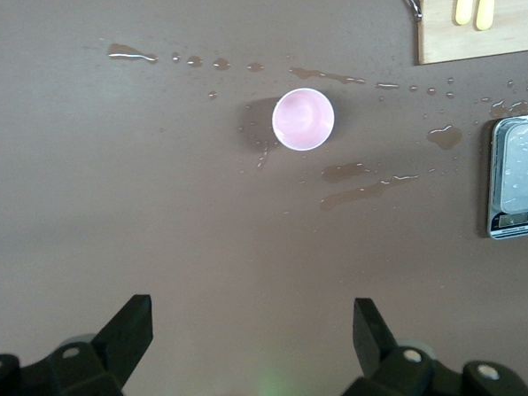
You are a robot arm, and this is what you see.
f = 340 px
Tell me how far into the scene the pink cup sits, measured from the camera. Use a full sentence.

From where the picture was taken, the pink cup is about 48.8 centimeters away.

What left/right and up/down correction puts the pink cup dead ahead of the jaws? Use a full sentence.

Lining up the fingers on the pink cup means moving them 5.2 centimeters right and 13.4 centimeters up.

